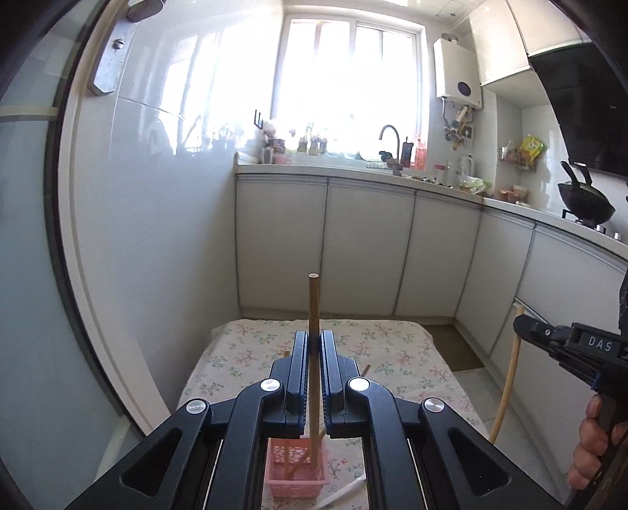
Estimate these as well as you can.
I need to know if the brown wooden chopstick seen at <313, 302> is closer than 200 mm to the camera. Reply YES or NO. YES.
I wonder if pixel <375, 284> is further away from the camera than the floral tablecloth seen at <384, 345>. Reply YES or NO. YES.
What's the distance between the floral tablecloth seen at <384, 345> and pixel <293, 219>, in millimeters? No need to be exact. 663
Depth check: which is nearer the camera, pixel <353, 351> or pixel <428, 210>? pixel <353, 351>
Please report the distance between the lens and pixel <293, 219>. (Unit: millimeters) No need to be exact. 1034
